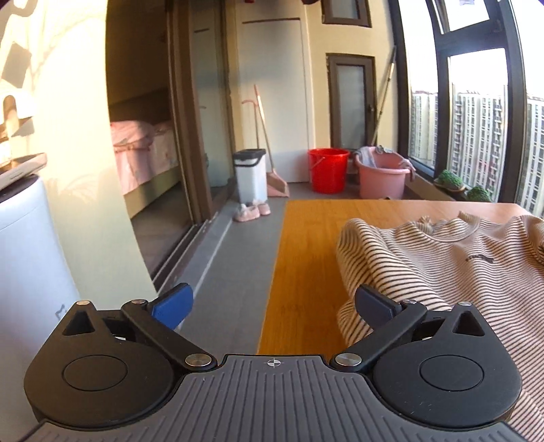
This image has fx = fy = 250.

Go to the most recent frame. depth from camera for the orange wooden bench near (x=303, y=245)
About 0.3 metres.
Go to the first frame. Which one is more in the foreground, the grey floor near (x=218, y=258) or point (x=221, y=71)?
The grey floor near (x=218, y=258) is nearer.
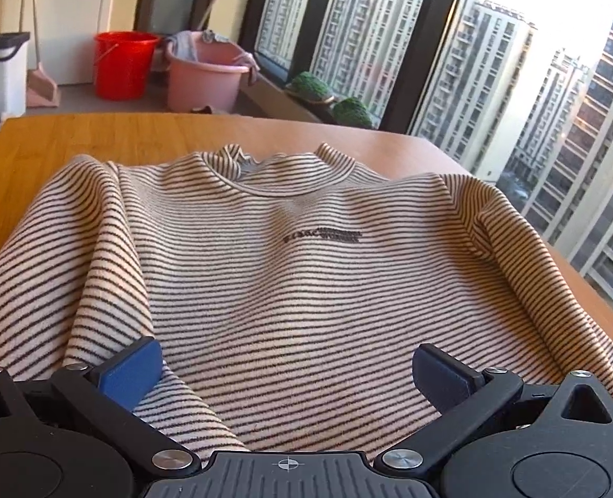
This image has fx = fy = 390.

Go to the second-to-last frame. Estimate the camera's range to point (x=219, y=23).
That's 1.6 metres.
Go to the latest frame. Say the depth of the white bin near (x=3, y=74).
Maybe 1.1 metres.
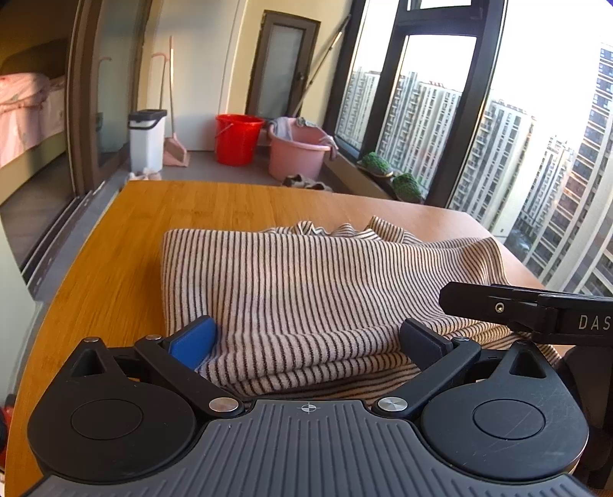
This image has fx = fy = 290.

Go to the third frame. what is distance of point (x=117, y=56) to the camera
Point (x=117, y=56) sits about 1.2 metres away.
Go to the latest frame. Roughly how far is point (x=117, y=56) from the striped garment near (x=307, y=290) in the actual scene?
That's roughly 2.1 metres.
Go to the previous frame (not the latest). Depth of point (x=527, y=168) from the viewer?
About 0.9 metres from the camera.
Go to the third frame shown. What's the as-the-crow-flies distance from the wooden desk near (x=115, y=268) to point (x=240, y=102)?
Best guess: 2.1 metres.
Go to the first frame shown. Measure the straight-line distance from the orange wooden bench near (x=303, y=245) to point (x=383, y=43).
They're about 2.3 metres apart.
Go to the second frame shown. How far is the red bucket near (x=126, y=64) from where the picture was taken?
I'd estimate 1.6 metres.
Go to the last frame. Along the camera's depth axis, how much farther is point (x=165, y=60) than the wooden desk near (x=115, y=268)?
Around 1.2 metres deeper.
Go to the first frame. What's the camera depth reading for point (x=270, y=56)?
About 1.8 metres.
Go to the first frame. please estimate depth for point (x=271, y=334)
Somewhere near 0.2 metres.
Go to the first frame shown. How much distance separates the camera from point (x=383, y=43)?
Around 1.6 metres.
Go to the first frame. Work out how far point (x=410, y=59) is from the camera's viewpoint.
It's about 1.6 metres away.
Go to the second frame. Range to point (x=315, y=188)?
0.3 metres, roughly.
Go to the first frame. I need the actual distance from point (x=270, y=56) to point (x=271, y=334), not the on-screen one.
The distance is about 2.2 metres.
